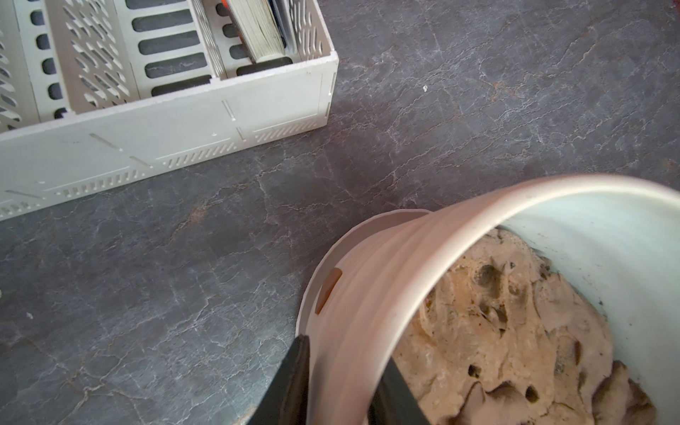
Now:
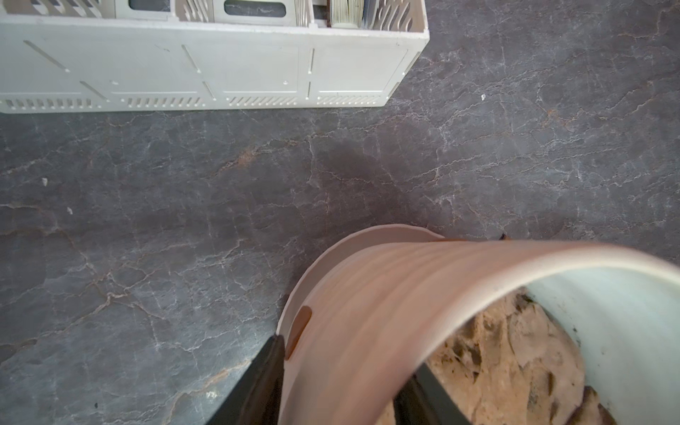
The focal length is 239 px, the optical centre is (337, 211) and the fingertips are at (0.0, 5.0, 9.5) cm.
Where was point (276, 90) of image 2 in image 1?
[208, 142]
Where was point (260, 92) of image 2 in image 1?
[194, 149]
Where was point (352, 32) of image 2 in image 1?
[257, 75]
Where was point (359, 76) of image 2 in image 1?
[286, 108]
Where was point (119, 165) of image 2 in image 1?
[71, 257]
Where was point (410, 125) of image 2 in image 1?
[357, 137]
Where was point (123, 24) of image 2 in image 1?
[19, 133]
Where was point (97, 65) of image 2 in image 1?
[15, 173]
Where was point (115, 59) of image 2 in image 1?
[30, 163]
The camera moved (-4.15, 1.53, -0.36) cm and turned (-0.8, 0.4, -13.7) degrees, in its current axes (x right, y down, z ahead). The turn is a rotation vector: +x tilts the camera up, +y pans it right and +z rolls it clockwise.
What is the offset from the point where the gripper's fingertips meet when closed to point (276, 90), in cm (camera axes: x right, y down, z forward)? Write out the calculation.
In image 1: (208, 142)
Lens distortion: small
Without the rotation = (208, 142) rotated by (0.8, -0.4, 13.7) degrees = (226, 109)
Shift in x = 226 - 276 = -50 px
Pixels from centre = 226 - 337 = -111 px
Depth = (focal length * move right - pixels from centre * move ahead) / shift = (239 * (-4.15) - (-111) * (-0.36)) / (-50) = (-991.85 - 39.96) / (-50) = -1031.81 / (-50) = 20.6 cm
Right of the camera: about -5.3 cm
Down from the camera: about -9.8 cm
From the fingertips = (right, down, depth) - fingertips = (-5.3, -9.8, 20.6) - (0.0, 5.0, 9.5) = (-5.3, -14.8, 11.1) cm
If I closed now, would that point be between the fingertips? no
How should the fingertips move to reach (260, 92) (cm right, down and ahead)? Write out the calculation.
In image 1: (194, 149)
Lens distortion: small
Without the rotation = (194, 149) rotated by (0.8, -0.4, 13.7) degrees = (210, 113)
Shift in x = 210 - 260 = -50 px
Pixels from centre = 210 - 337 = -127 px
Depth = (focal length * move right - pixels from centre * move ahead) / shift = (239 * (-4.15) - (-127) * (-0.36)) / (-50) = (-991.85 - 45.72) / (-50) = -1037.57 / (-50) = 20.8 cm
Right of the camera: about -6.7 cm
Down from the camera: about -9.7 cm
From the fingertips = (right, down, depth) - fingertips = (-6.7, -9.7, 20.8) - (0.0, 5.0, 9.5) = (-6.7, -14.7, 11.3) cm
If I closed now, would that point be between the fingertips? no
